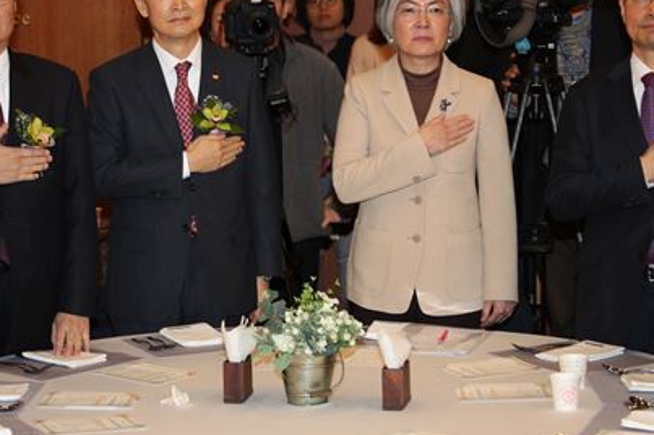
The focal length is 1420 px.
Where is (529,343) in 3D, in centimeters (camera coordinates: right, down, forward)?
(51, 32, 362)

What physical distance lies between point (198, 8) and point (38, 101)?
56cm

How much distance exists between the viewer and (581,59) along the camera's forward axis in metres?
5.30

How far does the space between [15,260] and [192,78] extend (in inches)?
30.0

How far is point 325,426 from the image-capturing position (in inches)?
112

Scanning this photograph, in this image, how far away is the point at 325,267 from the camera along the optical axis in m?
6.83

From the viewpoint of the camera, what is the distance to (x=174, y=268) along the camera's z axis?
394 cm

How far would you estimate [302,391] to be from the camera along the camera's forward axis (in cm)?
299

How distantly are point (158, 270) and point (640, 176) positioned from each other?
4.39 feet

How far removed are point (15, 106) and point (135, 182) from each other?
1.29ft

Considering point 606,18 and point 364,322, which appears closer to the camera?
point 364,322

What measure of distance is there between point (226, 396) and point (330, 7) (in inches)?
180

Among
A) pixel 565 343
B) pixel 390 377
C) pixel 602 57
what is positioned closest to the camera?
pixel 390 377

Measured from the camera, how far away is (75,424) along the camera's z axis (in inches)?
111

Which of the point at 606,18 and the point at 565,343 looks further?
the point at 606,18

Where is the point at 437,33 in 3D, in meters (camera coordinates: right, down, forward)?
(0.32, -0.54, 4.14)

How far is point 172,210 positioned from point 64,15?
2834 mm

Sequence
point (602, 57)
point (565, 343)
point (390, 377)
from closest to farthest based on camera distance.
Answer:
point (390, 377)
point (565, 343)
point (602, 57)

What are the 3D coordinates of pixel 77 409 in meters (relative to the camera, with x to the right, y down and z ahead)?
(-0.52, 0.40, 2.97)

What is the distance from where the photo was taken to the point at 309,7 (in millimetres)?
7413

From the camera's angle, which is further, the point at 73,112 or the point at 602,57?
the point at 602,57

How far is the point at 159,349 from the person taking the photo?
11.7ft

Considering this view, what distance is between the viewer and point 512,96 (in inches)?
194
